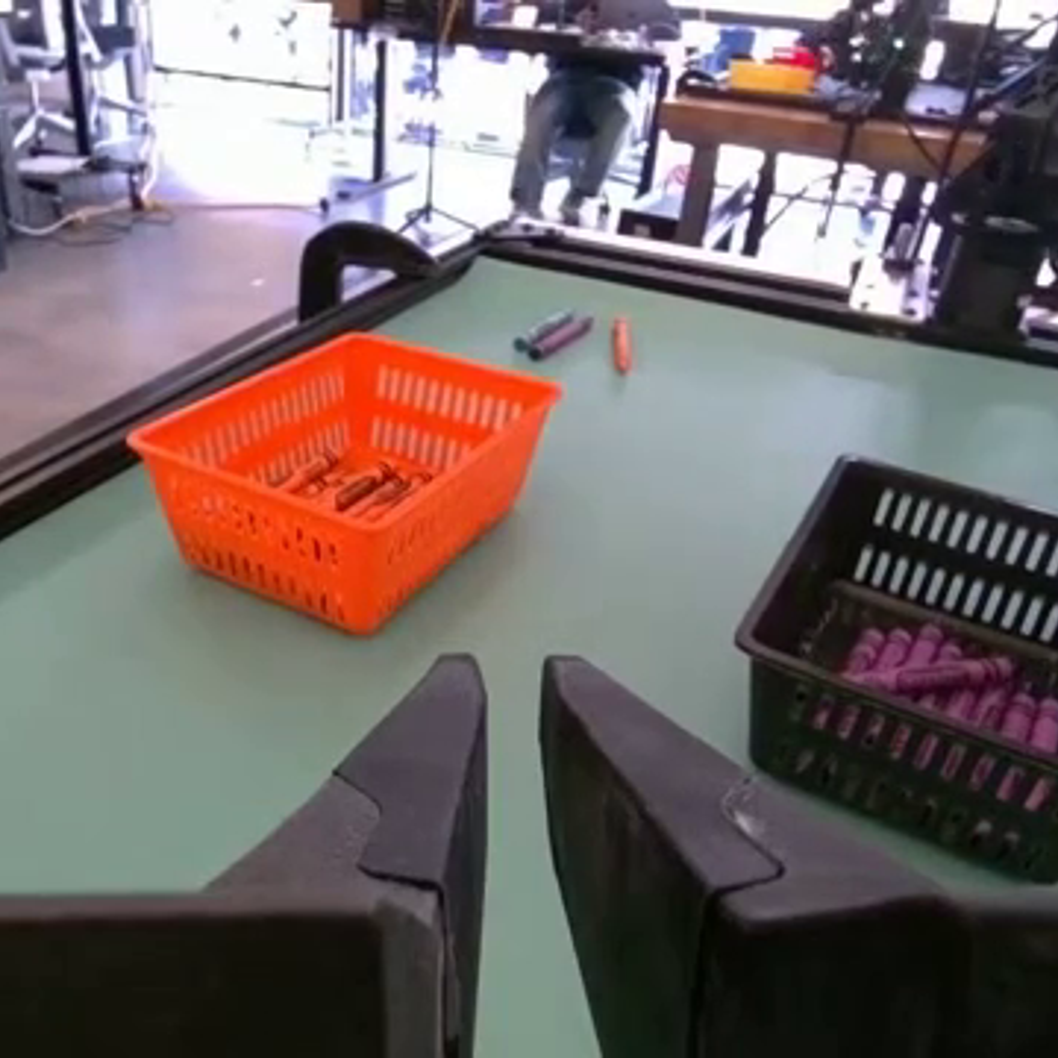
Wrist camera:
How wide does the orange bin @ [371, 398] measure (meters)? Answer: The orange bin @ [371, 398] has a width of 0.171 meters.
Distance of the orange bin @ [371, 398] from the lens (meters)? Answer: The orange bin @ [371, 398] is at a depth of 0.473 meters.
